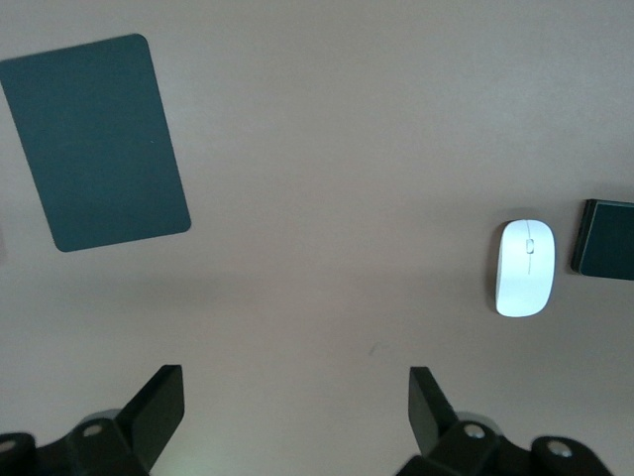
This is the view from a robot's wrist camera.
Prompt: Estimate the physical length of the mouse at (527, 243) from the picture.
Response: At its longest, the mouse at (527, 243) measures roughly 112 millimetres.

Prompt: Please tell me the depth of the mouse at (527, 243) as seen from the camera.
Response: The distance from the camera to the mouse at (527, 243) is 409 millimetres.

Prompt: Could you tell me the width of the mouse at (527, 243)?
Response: In reality, the mouse at (527, 243) is 60 millimetres wide.

